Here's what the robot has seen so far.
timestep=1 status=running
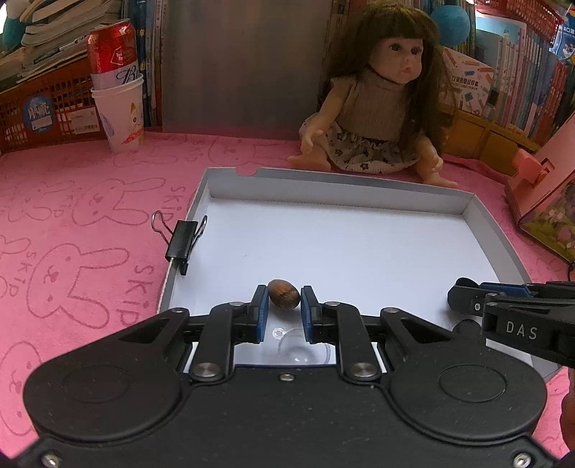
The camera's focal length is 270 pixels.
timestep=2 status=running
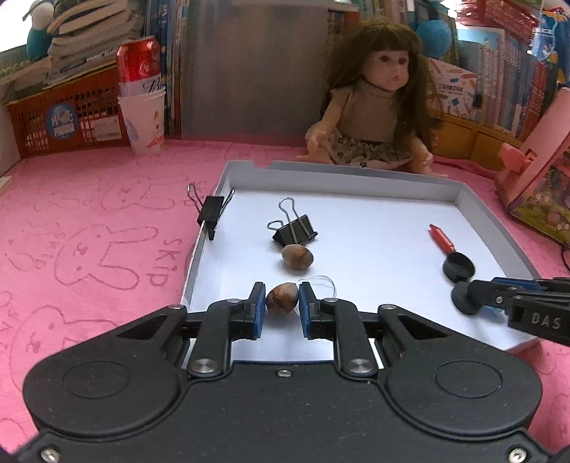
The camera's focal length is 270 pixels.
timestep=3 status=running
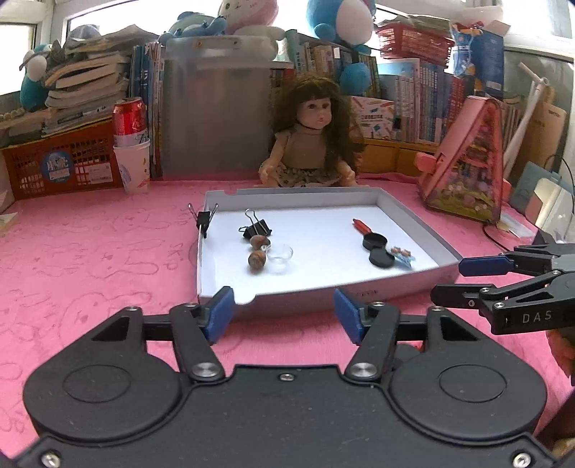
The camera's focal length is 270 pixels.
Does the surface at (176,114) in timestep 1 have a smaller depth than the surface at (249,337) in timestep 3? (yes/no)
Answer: No
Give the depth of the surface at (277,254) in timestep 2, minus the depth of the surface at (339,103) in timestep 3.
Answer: -24.8 cm
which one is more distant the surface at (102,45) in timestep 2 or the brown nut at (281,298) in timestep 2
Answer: The surface at (102,45) in timestep 2
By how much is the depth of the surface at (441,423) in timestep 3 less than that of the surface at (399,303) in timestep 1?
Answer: 15.0 cm
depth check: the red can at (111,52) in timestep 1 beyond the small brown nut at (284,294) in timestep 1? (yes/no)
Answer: Yes
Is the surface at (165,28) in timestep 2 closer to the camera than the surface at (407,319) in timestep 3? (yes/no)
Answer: No
